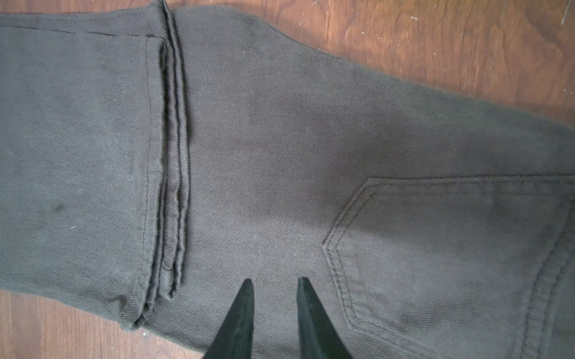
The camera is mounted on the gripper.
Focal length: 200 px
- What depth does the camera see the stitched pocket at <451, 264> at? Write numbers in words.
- fourteen centimetres
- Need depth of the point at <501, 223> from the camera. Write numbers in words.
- fourteen centimetres
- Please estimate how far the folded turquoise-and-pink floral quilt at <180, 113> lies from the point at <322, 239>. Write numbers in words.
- not in view
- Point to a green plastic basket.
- not in view
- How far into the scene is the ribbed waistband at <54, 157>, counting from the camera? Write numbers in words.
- no ribbed waistband in view
